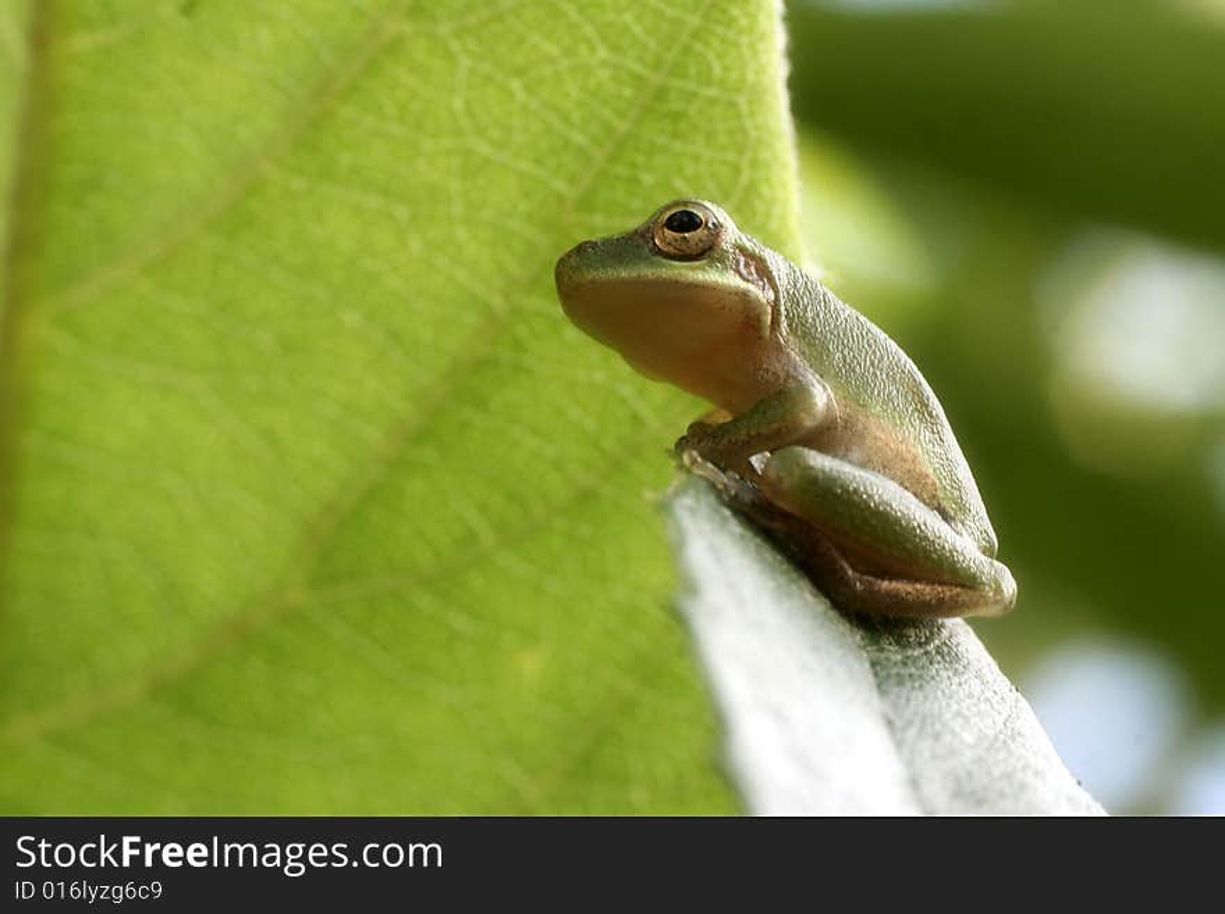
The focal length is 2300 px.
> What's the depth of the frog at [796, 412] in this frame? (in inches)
5.2
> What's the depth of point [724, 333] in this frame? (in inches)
5.3
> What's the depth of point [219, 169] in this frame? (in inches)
4.0
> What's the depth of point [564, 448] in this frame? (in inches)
4.3
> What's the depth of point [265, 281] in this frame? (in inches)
4.1
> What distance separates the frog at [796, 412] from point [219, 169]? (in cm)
4.2
